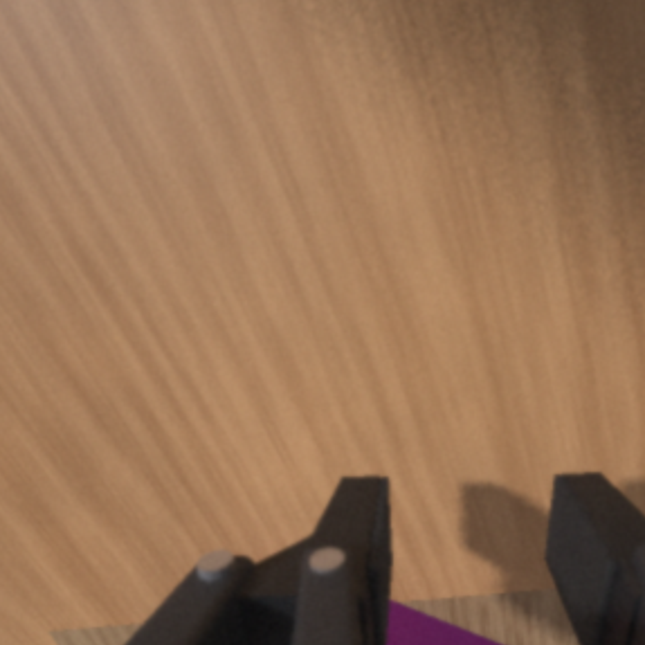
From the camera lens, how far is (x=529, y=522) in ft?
0.348

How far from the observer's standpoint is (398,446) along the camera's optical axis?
0.111m

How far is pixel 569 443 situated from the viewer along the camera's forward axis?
0.100 m

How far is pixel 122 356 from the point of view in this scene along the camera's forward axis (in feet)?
0.406

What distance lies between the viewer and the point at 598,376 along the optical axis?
96mm

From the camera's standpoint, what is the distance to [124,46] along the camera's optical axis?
0.110 m

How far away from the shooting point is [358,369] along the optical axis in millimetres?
110

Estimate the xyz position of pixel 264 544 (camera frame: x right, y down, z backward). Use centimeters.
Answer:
(-1.6, 6.6, -12.6)

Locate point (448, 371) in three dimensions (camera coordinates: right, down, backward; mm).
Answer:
(31, 13, -105)

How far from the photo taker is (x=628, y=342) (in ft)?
0.307

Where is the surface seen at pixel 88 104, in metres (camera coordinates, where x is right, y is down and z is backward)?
(-0.041, -0.037, -0.114)

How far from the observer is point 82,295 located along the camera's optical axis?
123 millimetres
